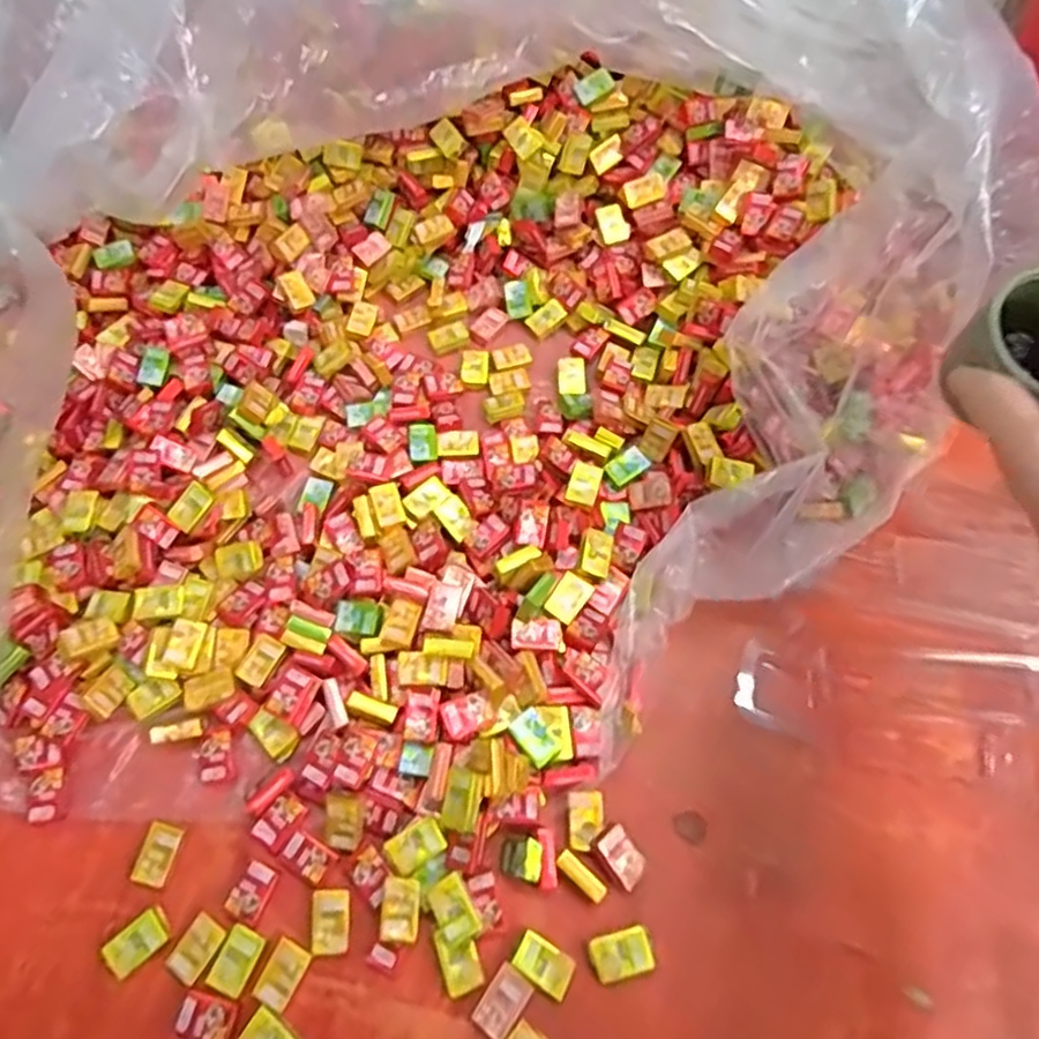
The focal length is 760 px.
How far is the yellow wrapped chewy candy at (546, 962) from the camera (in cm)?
34.6
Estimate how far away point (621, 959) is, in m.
0.34
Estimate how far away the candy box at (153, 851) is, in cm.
36.8
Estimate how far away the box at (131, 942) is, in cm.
35.2
